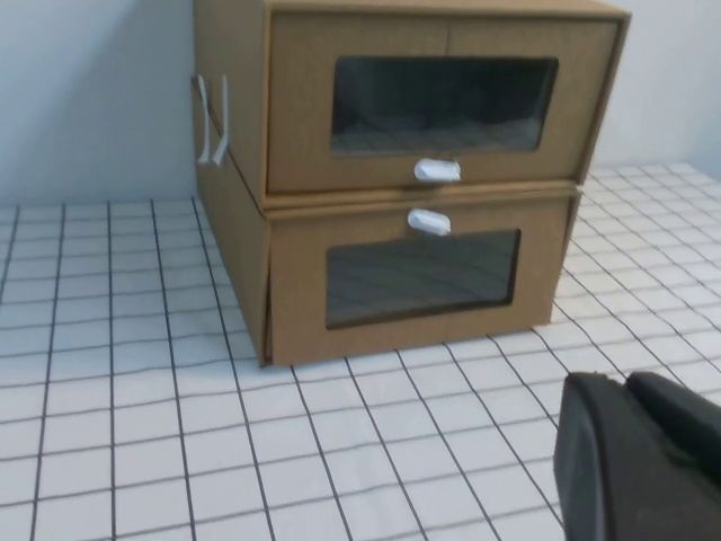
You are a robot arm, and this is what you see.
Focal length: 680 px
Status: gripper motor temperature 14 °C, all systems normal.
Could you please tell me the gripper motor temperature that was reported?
14 °C
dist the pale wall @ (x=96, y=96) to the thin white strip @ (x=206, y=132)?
approx 13.6 centimetres
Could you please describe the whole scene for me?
A brown, cardboard-like unit with two stacked compartments stands on a white surface marked with a dark grid, in front of a pale wall. Each compartment has a dark window and a small white handle on its front, and two thin white strips are on the unit's left side. A dark object, probably part of the gripper, reaches in at the lower right.
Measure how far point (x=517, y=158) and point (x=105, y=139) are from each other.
The distance is about 44.0 centimetres.
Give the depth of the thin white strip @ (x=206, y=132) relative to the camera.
Somewhere near 66.8 centimetres.
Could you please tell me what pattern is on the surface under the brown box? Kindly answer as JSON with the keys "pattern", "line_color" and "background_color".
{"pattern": "grid", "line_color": "dark", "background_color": "white"}
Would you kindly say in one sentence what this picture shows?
The picture shows a brown two-tier box with dark windows and white handles, standing on a white gridded surface by a pale wall.
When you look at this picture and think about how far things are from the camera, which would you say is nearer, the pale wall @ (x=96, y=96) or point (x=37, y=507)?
Point (x=37, y=507) is nearer.
